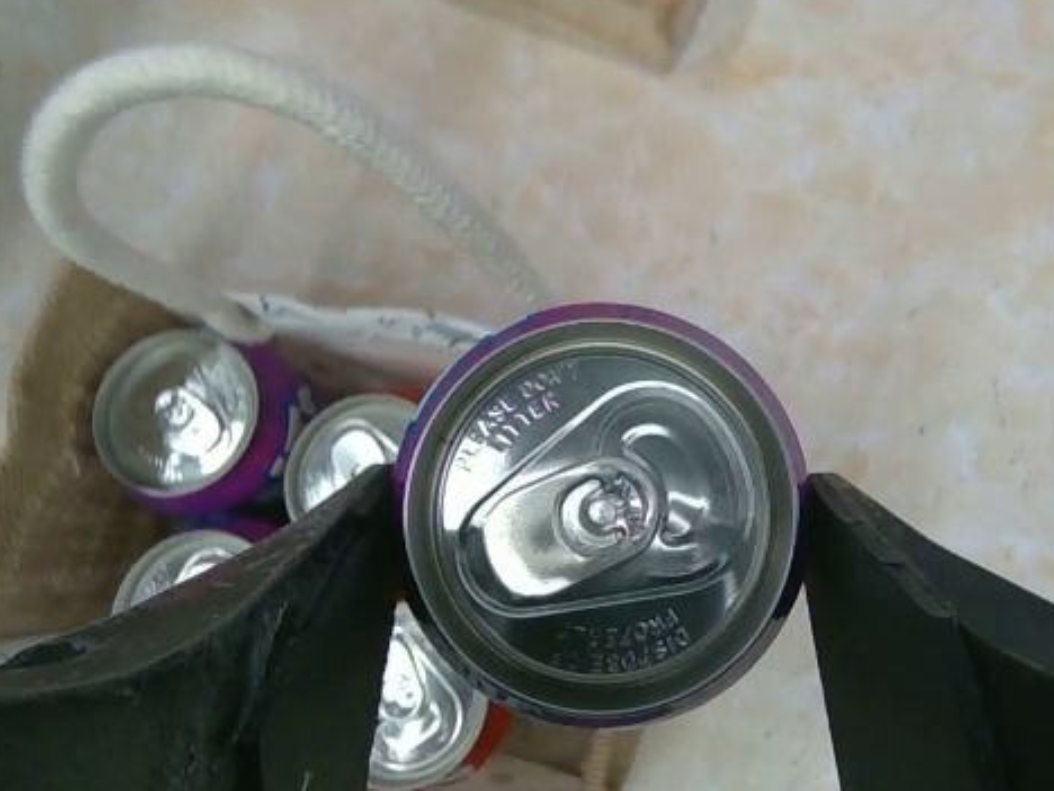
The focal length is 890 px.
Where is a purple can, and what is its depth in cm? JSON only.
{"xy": [201, 415], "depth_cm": 28.2}
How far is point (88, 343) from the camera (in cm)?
27.2
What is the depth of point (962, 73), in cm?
44.7
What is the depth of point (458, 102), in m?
0.439
